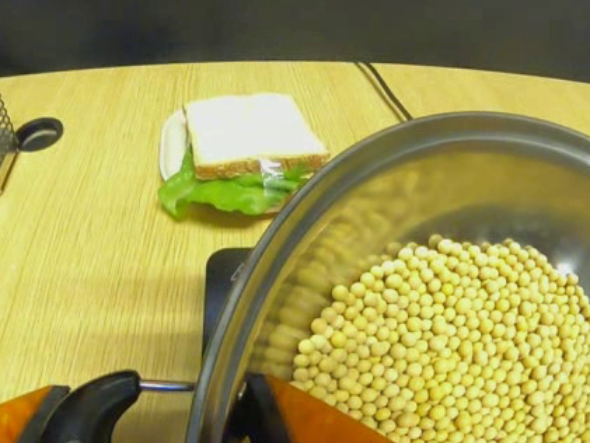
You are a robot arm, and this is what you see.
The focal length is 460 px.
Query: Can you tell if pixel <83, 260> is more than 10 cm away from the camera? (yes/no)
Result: yes
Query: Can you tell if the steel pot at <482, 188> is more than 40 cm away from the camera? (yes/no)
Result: no
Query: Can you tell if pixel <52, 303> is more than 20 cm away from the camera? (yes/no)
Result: yes
